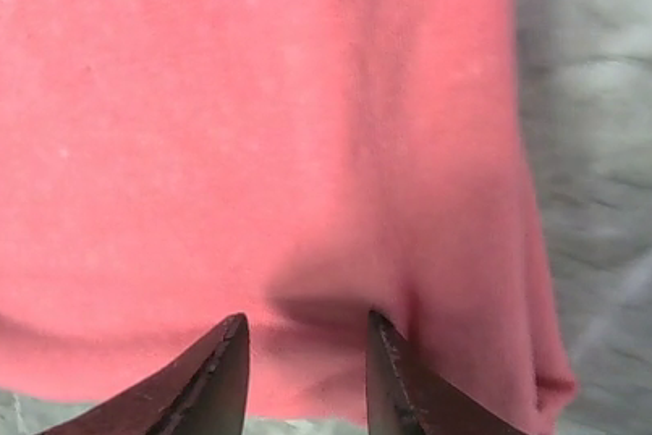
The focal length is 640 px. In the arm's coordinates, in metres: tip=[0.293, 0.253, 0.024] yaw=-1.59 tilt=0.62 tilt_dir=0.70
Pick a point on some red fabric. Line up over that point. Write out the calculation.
Red fabric: at (141, 104)
Going straight down, the gripper lands at: (321, 316)
Gap right in the picture: about -0.049 m
Gap up in the picture: about 0.048 m
Picture right, in the arm's axes = (cos(yaw), sin(yaw)) = (cos(-1.59), sin(-1.59)) = (-0.019, -1.000)
Picture up, in the arm's axes = (-sin(yaw), cos(yaw)) = (1.000, -0.019)
Move = gap right * picture right + gap up * picture up = -0.049 * (-0.019, -1.000) + 0.048 * (1.000, -0.019) = (0.049, 0.048) m
New position = tip + move = (0.293, 0.253) + (0.049, 0.048) = (0.342, 0.301) m
Length of the move = sqrt(0.049^2 + 0.048^2) = 0.069 m
Lined up to begin with (within 0.02 m)? 0.069 >= 0.02, so no
